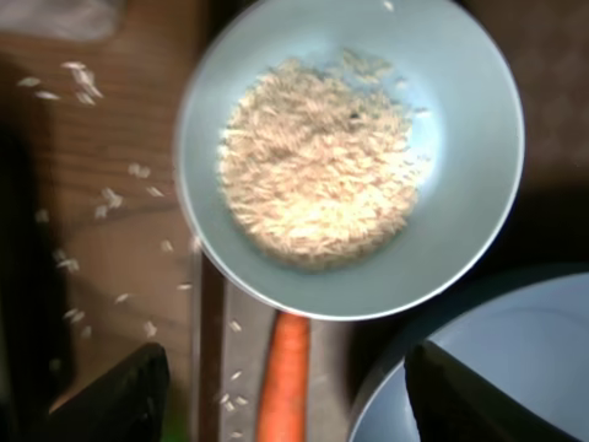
- How far from the point at (459,236) is the point at (331,163)? In centimetres, please. Number only.
= 5.9
- What's the length of the vector from the point at (513,44) to the point at (216,176)? In centimetres, please. Number only.
= 13.8
- At what distance from the camera does the point at (446,279) appear? In centimetres, please. Number only.
= 15.2
- The point at (232,366) and the point at (459,236): which is further from the camera?
= point at (232,366)
- Estimate how far from the lens the point at (216,176) is. In centimetres, please. Number only.
= 16.1
- Quick one: depth of the point at (0,246)? In centimetres, please. Number only.
= 16.2
